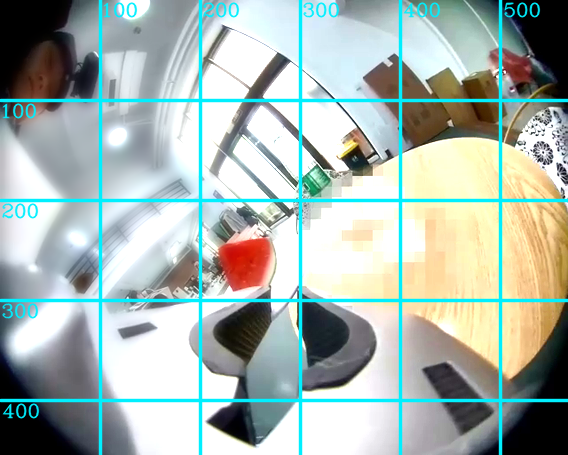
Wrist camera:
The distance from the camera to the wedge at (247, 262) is 14 centimetres.
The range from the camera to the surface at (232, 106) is 232 centimetres.
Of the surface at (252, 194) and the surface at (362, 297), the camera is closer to the surface at (362, 297).
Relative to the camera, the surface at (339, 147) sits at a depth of 230 centimetres.
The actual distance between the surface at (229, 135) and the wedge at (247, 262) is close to 355 centimetres.
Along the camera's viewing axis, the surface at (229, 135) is 272 centimetres out.
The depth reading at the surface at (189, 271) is 526 centimetres.
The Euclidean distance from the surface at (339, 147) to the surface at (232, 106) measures 248 centimetres.
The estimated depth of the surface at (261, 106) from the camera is 220 centimetres.
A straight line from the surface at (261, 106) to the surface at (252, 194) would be 219 centimetres long.
